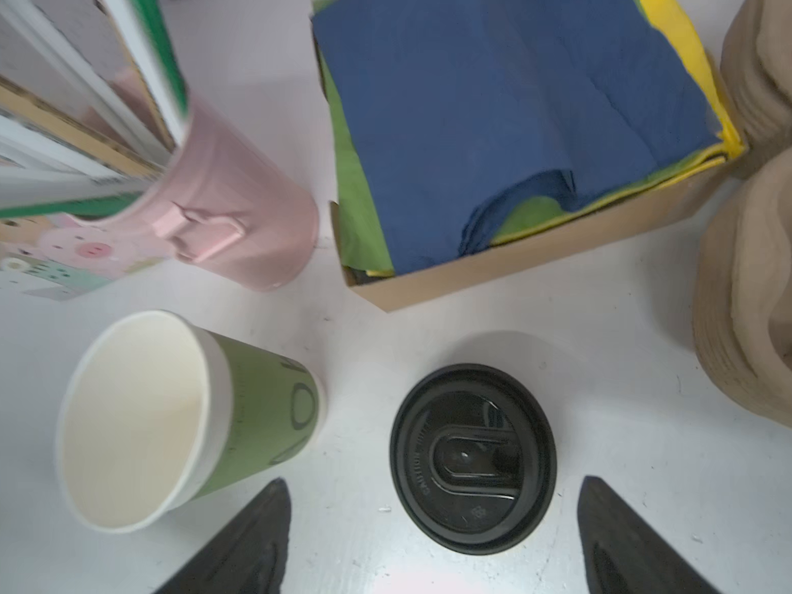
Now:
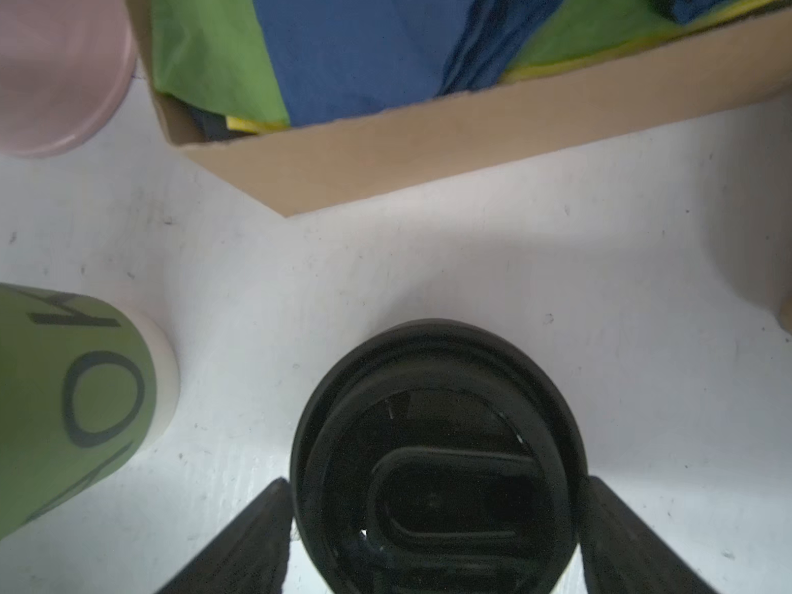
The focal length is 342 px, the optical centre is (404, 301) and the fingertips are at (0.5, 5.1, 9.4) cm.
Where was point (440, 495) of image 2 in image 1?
[466, 451]
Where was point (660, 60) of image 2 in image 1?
[568, 229]
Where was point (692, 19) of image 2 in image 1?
[580, 209]
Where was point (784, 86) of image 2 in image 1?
[678, 216]
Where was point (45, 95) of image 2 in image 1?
[279, 262]
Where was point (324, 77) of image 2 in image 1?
[409, 250]
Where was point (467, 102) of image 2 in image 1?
[472, 258]
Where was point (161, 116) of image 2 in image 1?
[344, 276]
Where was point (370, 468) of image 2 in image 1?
[430, 437]
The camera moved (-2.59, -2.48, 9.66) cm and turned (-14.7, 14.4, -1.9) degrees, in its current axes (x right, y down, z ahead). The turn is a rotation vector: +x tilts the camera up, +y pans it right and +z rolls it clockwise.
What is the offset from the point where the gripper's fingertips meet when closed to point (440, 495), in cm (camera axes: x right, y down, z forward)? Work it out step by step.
In image 1: (466, 451)
Lens distortion: small
With the camera's turn undone = (466, 451) rotated by (14.7, -14.4, 1.9) degrees = (374, 354)
Parallax in y = 354 - 495 = -141 px
Pixels from centre = 354 - 301 = 53 px
Depth = (focal length * move down - pixels from centre * move ahead) / parallax = (342 * (-2.48) - 53 * 9.66) / (-141) = (-848.16 - 511.98) / (-141) = -1360.14 / (-141) = 9.6 cm
Right of the camera ≈ 1.0 cm
Down from the camera ≈ 5.1 cm
Offset = (right, down, depth) - fingertips = (1.0, 5.1, 9.6) - (0.5, 5.1, 9.4) = (0.5, 0.0, 0.2) cm
Would the fingertips close on that exact spot? yes
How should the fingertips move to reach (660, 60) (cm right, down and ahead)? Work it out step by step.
In image 1: (568, 229)
Lens distortion: small
With the camera's turn undone = (568, 229) rotated by (14.7, -14.4, 1.9) degrees = (484, 145)
Parallax in x = 484 - 660 = -176 px
Pixels from centre = 484 - 404 = 80 px
Depth = (focal length * move right - pixels from centre * move ahead) / parallax = (342 * (-2.59) - 80 * 9.66) / (-176) = (-885.78 - 772.8) / (-176) = -1658.58 / (-176) = 9.4 cm
Right of the camera ≈ 7.1 cm
Down from the camera ≈ -6.2 cm
Offset = (right, down, depth) - fingertips = (7.1, -6.2, 9.4) - (0.5, 5.1, 9.4) = (6.6, -11.3, 0.0) cm
Would the fingertips close on that exact spot? no
